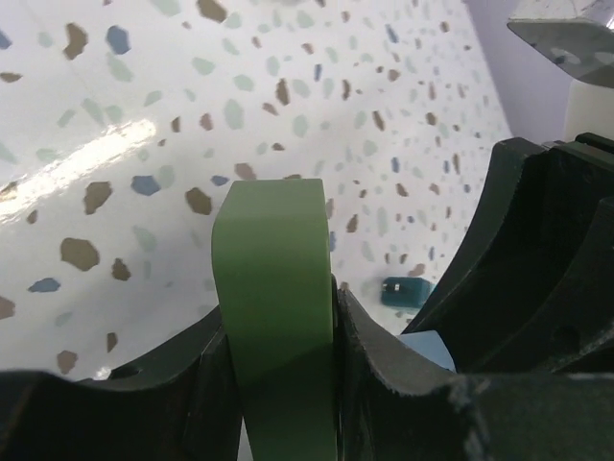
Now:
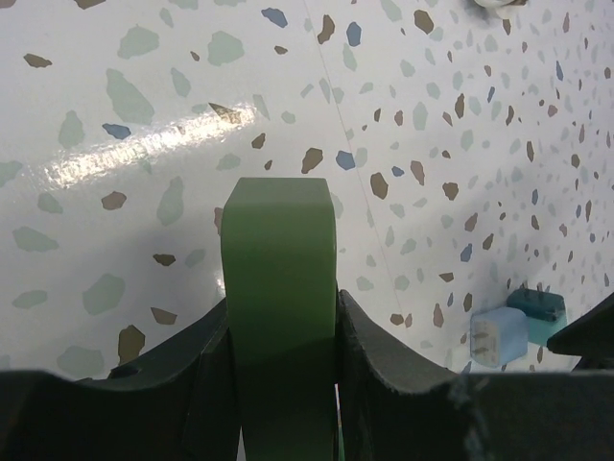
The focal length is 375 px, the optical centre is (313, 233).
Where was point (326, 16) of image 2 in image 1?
[71, 25]
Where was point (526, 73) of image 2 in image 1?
[354, 43]
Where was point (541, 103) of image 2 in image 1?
[379, 70]
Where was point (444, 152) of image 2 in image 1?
[275, 145]
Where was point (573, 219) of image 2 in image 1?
[442, 175]
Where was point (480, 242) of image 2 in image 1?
[343, 227]
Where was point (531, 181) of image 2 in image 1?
[387, 151]
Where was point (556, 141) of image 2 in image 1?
[406, 104]
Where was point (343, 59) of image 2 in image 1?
[111, 71]
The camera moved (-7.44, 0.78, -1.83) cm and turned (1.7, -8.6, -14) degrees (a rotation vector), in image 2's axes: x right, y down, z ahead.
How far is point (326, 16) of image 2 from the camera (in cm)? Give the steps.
Same point in image 1: (71, 25)
Lens distortion: small
Without the rotation = (71, 25) rotated by (-1.7, 8.6, 14) degrees = (196, 12)
Parallax in x = 196 − 326 = -130 px
Pixels from centre = 196 − 313 = -117 px
Depth = (focal length × move right − pixels from centre × move ahead) ÷ parallax = (375 × (-7.44) − (-117) × (-1.83)) ÷ (-130) = (-2790 − 214.11) ÷ (-130) = -3004.11 ÷ (-130) = 23.1 cm
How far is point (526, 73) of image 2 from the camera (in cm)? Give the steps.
Same point in image 1: (354, 43)
Lens distortion: small
Without the rotation = (354, 43) rotated by (-1.7, 8.6, 14) degrees = (456, 73)
Parallax in x = 456 − 526 = -70 px
Pixels from centre = 456 − 313 = 143 px
Depth = (focal length × move right − pixels from centre × move ahead) ÷ parallax = (375 × (-7.44) − 143 × (-1.83)) ÷ (-70) = (-2790 − (-261.69)) ÷ (-70) = -2528.31 ÷ (-70) = 36.1 cm
